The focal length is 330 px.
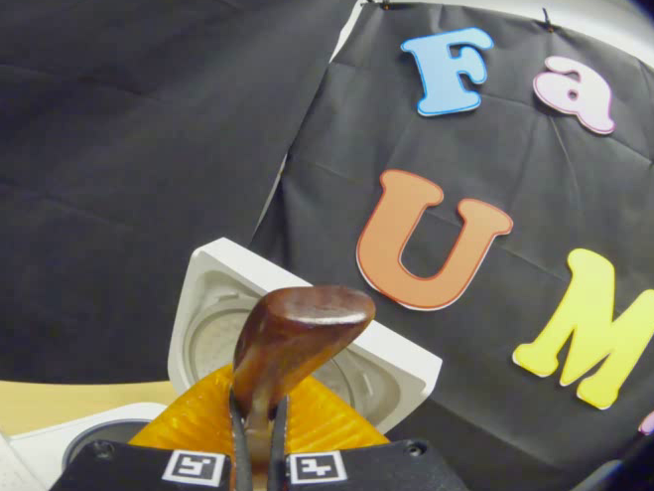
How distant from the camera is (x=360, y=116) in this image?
766 mm

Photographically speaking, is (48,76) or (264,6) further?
(264,6)

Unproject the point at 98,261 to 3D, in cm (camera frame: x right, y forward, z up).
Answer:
(-75.7, 87.0, -6.8)

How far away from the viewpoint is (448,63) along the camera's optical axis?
70.6 centimetres

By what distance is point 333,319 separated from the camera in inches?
3.12

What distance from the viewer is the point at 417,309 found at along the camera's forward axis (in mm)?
695

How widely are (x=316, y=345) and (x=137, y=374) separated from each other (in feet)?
3.82

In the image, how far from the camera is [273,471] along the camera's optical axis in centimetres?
6.6

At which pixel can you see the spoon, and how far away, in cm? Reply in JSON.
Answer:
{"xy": [300, 331], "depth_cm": 7.7}

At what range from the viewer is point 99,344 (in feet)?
2.84

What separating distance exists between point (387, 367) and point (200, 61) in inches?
40.72

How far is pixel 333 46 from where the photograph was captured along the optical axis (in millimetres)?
785

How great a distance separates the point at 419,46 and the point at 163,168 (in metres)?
0.88

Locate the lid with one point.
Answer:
(212,313)

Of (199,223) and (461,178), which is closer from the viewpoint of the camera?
(461,178)

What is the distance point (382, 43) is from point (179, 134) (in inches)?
28.04

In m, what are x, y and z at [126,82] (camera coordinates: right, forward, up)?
(-0.574, 0.705, 0.571)

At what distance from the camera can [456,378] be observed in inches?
24.05

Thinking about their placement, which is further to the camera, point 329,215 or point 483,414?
point 329,215
